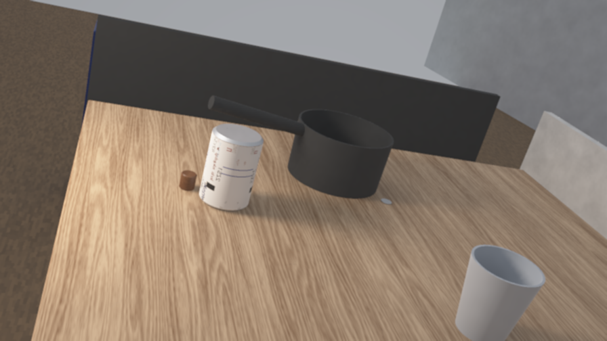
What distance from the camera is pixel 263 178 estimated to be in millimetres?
1062

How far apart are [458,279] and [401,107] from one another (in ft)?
2.426

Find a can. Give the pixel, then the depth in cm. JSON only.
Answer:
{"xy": [230, 167], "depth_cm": 89.1}

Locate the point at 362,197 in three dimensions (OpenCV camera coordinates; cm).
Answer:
(10.1, 4.6, 108.8)

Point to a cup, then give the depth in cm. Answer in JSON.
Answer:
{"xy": [494, 295], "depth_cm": 74.1}

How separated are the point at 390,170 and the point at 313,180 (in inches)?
9.38

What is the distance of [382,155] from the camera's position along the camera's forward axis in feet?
3.503

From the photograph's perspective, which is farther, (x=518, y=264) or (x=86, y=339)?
(x=518, y=264)

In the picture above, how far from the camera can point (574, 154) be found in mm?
1318

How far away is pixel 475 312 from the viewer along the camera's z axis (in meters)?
0.764

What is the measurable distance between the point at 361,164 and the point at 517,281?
13.24 inches

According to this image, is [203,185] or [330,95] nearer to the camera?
[203,185]

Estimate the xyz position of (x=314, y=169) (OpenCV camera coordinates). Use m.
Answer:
(0.019, -0.002, 1.061)

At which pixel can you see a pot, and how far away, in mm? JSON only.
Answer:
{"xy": [324, 153], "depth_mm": 1045}

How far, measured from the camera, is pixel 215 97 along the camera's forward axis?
3.222ft

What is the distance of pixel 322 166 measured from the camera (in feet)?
3.453

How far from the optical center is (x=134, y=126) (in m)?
1.123

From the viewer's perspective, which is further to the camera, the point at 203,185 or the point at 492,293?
the point at 203,185

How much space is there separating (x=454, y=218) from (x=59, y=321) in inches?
27.53

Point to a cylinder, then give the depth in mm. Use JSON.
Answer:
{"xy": [187, 180], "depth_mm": 942}

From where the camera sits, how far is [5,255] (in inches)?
78.34
